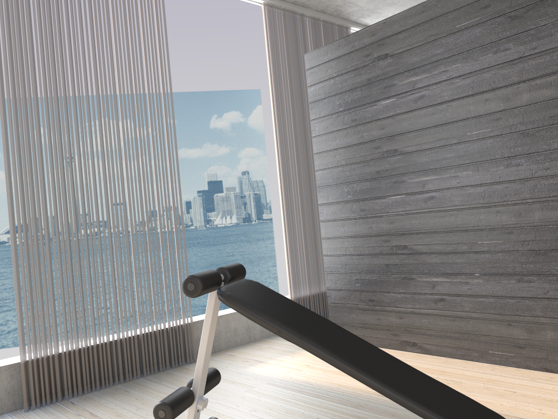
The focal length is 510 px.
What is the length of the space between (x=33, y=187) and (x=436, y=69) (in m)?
2.45

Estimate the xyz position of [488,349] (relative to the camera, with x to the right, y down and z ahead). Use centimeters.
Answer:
(118, 79, 287)

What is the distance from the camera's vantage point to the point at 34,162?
294 centimetres

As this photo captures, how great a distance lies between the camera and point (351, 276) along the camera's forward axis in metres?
3.60

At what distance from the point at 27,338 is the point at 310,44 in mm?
3263

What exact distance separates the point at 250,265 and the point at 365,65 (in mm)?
30061

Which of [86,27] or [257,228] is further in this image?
[257,228]

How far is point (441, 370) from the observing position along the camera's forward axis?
111 inches

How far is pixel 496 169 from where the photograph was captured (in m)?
2.78

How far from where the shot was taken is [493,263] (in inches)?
111

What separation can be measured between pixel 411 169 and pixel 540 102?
0.83 meters

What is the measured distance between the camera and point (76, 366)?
121 inches

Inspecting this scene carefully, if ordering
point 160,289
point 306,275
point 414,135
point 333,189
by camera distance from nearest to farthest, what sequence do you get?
1. point 414,135
2. point 160,289
3. point 333,189
4. point 306,275

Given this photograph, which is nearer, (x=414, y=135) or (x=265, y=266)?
(x=414, y=135)

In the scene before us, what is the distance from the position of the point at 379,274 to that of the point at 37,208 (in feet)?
7.06

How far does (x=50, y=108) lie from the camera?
9.93ft

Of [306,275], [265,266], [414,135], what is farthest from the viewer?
[265,266]

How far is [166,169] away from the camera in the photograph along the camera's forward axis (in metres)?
3.50

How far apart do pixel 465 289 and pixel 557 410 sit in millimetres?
894

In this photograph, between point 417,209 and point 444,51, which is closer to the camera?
point 444,51

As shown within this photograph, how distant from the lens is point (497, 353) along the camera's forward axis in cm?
283

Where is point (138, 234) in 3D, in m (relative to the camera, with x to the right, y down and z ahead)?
(-8.71, 1.54, 31.73)

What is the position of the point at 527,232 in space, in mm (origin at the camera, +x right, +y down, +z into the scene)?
(1309, 121, 2679)
